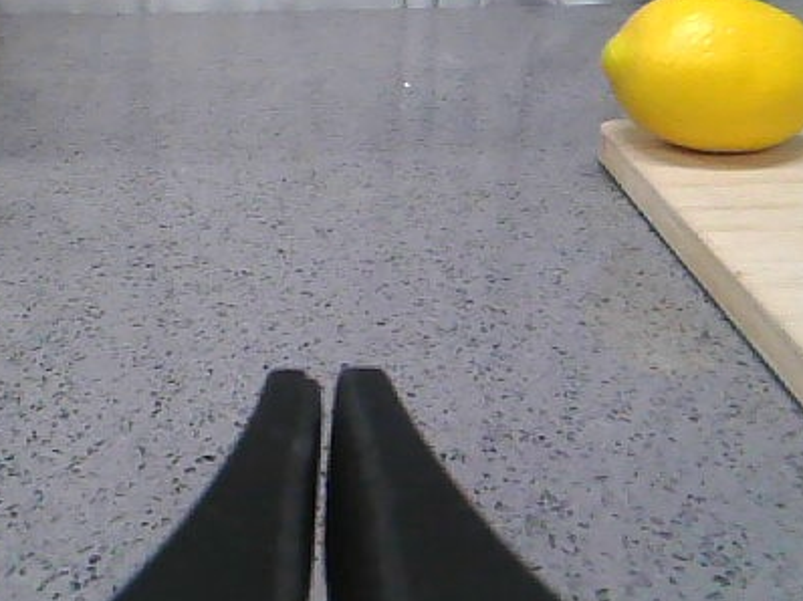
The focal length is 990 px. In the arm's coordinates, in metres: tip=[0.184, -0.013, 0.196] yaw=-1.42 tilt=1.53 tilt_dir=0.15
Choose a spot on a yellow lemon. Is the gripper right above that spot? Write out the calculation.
Yellow lemon: at (719, 71)
Going straight down, the gripper lands: below the picture
Offset right in the picture ≈ 0.150 m
Offset up in the picture ≈ 0.262 m
Picture right, in the arm's axes = (cos(yaw), sin(yaw)) = (cos(-1.42), sin(-1.42)) = (0.150, -0.989)
Picture up, in the arm's axes = (-sin(yaw), cos(yaw)) = (0.989, 0.150)
Move = offset right × picture right + offset up × picture up = 0.150 × (0.150, -0.989) + 0.262 × (0.989, 0.150) = (0.282, -0.109) m
Goal = tip + move = (0.184, -0.013) + (0.282, -0.109) = (0.466, -0.122) m
Distance to move = √(0.282² + (-0.109)²) = 0.302 m
Lined up (within 0.02 m)? 0.302 ≥ 0.02, so no
